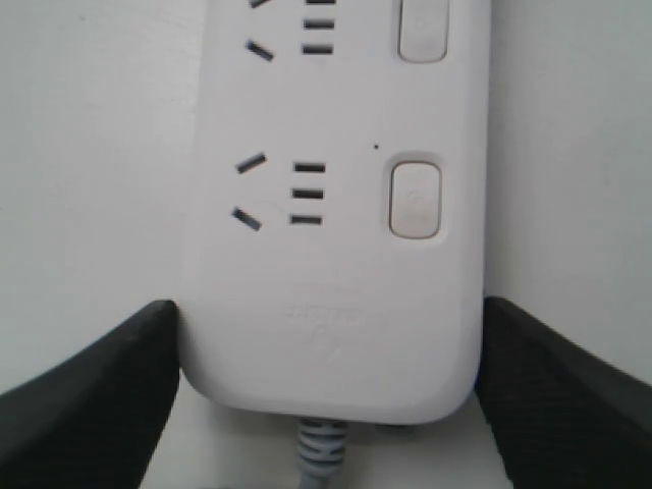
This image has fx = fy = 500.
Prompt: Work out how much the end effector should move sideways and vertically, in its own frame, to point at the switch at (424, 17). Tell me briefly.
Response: Go 2.2 centimeters right and 7.5 centimeters up.

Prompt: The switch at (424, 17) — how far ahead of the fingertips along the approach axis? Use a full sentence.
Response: Depth-wise, along the approach, the switch at (424, 17) lies in front of the fingers by 2.9 centimeters.

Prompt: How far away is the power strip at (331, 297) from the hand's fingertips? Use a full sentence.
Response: From the end effector fingertips to the power strip at (331, 297) it is 1.7 centimeters.

